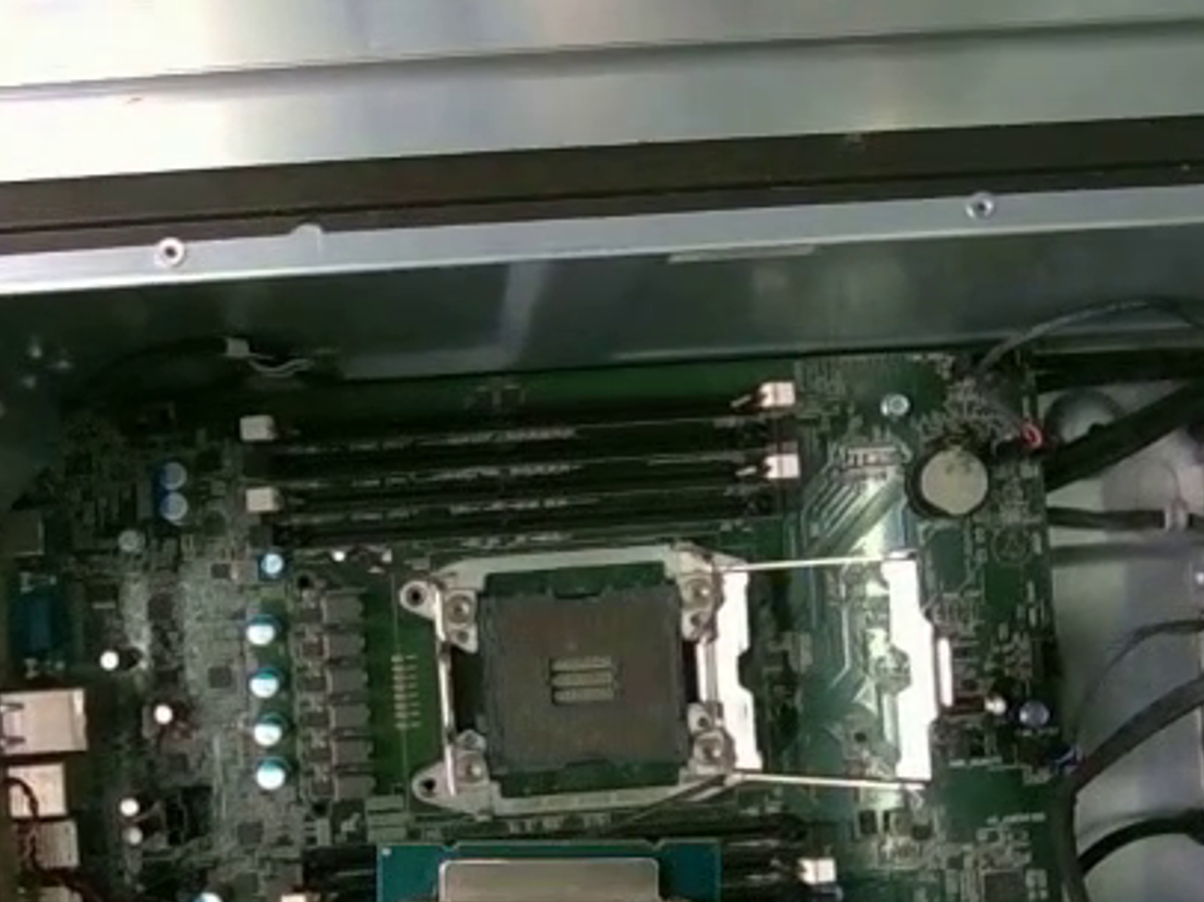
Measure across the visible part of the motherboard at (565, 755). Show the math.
Real size ≈ 29.4 cm
Endpoints: (31, 774), (1059, 738)
Size in the image = sqrt((1059 - 31)^2 + (774 - 738)^2) = 1029 px
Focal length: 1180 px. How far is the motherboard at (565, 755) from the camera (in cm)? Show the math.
Depth = focal length * real size / size in the image = 1180 * 29.4 / 1029 = 33.7 cm
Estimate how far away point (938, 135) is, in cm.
19.8
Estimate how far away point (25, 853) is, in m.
0.325
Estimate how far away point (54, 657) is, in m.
0.337
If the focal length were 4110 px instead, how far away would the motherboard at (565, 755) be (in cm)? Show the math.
Depth = focal length * real size / size in the image = 4110 * 29.4 / 1029 = 117.4 cm
